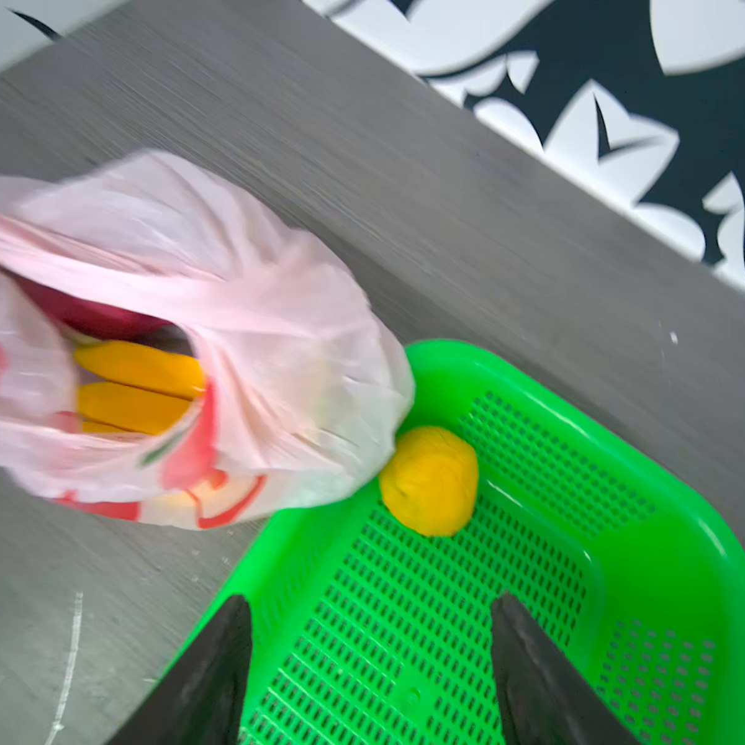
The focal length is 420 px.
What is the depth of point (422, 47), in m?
0.518
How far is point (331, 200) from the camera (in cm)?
42.8
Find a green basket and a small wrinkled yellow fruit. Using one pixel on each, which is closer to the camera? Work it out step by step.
Green basket: pixel (588, 534), depth ≈ 32.1 cm
Small wrinkled yellow fruit: pixel (431, 472), depth ≈ 27.1 cm
Compare the depths: 27.1 < 32.1
Answer: small wrinkled yellow fruit
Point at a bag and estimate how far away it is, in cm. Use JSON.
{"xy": [149, 239], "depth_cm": 20.2}
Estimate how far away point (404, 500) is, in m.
0.277
